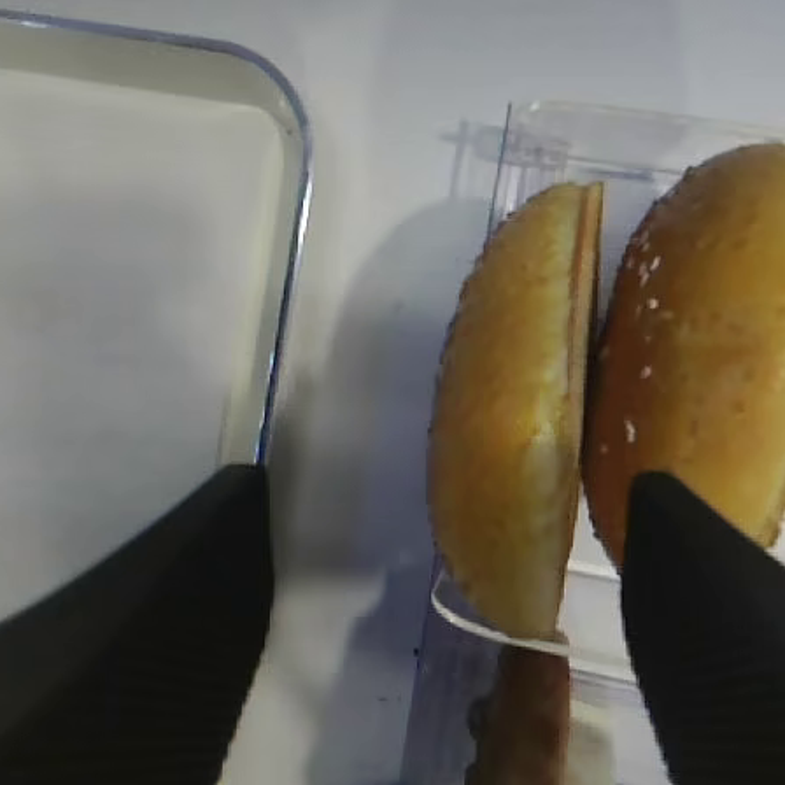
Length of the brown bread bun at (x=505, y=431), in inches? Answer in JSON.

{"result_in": 3.1}

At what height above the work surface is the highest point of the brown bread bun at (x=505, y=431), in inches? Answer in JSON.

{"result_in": 4.1}

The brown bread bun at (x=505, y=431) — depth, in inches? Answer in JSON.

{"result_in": 5.7}

